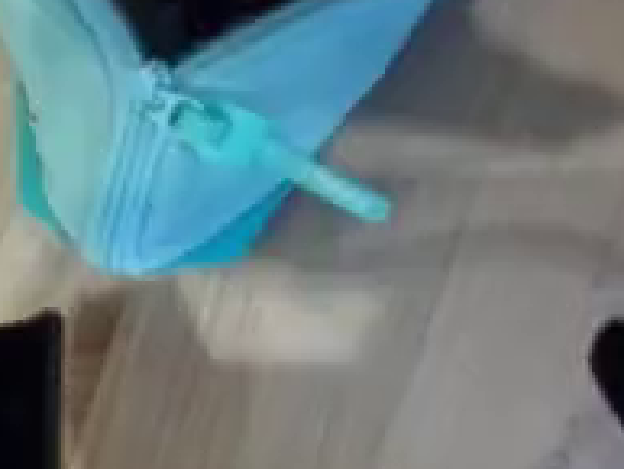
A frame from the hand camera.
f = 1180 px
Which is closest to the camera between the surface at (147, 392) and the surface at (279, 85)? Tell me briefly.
The surface at (279, 85), it seems.

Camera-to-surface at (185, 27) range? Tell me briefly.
Approximately 33.5 centimetres.

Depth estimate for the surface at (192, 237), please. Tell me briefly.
Looks like 35.0 centimetres.

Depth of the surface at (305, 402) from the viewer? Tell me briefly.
It's about 37.5 centimetres away.

